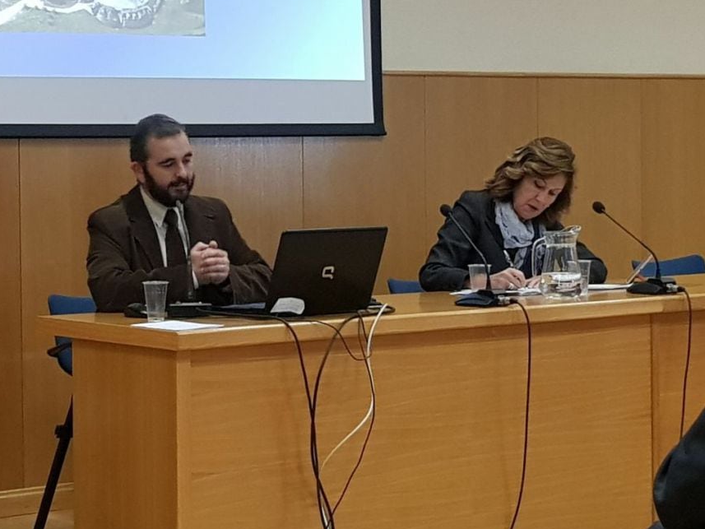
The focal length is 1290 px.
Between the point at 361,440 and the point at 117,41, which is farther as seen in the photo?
the point at 117,41

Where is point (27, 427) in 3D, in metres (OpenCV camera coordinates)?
(-1.18, 0.59, 4.66)

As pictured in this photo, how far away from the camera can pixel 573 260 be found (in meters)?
3.80

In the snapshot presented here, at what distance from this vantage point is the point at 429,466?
3.38 m

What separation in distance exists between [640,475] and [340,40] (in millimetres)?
2254

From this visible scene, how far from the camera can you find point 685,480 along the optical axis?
69.7 inches

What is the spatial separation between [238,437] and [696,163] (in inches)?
144

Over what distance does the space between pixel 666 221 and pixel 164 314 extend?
3395 mm

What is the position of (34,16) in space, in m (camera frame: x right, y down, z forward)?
(-1.12, -0.88, 4.56)

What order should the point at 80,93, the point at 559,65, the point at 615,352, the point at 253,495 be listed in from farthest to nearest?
the point at 559,65 → the point at 80,93 → the point at 615,352 → the point at 253,495

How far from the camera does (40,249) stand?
4.64 m

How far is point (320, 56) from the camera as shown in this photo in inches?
202

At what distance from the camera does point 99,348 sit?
3.22 m

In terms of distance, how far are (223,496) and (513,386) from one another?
2.99ft

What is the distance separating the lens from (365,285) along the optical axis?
3279 mm

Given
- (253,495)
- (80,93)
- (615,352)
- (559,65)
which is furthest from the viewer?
(559,65)

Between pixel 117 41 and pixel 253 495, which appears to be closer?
pixel 253 495

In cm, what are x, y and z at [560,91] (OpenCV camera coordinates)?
(93, -77, 576)

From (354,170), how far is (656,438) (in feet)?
6.47

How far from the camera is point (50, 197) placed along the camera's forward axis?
464 cm

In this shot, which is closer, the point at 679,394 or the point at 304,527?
the point at 304,527

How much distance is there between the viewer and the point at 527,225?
14.6 ft

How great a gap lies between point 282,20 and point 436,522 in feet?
7.78
